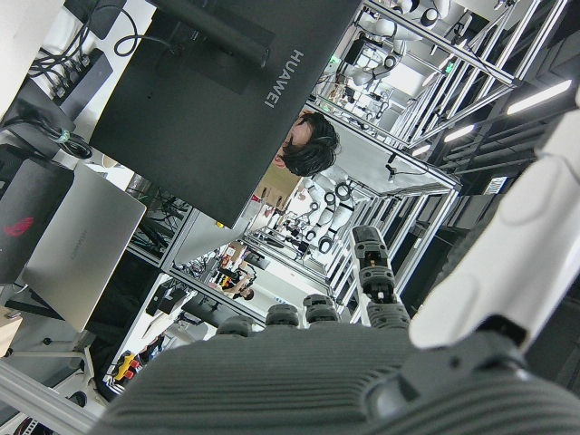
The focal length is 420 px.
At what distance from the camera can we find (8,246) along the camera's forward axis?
791mm

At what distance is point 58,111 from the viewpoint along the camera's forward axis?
0.751 m

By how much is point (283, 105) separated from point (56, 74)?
0.410 metres

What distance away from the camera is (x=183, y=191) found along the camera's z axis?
72.9 centimetres

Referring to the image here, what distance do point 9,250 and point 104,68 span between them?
397 millimetres

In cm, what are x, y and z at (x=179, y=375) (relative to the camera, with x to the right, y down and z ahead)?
(-2.4, 3.4, 9.3)

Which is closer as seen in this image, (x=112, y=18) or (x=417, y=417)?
(x=417, y=417)

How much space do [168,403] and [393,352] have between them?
51mm

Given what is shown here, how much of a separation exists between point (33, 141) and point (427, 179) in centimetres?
201.5

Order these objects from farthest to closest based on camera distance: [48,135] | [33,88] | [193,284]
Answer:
1. [193,284]
2. [48,135]
3. [33,88]

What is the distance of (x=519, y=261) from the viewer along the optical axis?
8.2 cm

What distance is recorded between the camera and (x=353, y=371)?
0.307 ft

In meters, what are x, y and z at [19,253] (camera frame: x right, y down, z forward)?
(-0.538, 0.065, 0.830)

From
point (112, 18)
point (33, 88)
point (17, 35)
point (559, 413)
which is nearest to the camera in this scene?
point (559, 413)

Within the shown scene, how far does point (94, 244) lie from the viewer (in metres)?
0.908

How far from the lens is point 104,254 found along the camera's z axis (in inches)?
35.35

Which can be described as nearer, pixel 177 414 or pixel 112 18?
pixel 177 414

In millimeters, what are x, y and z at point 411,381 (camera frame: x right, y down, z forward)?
(24, 32, 83)

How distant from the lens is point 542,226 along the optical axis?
0.266ft

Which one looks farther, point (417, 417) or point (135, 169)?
point (135, 169)

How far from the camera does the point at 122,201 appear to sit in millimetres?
895

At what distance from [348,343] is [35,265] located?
40.91 inches

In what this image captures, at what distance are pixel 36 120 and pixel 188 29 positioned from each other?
297 millimetres
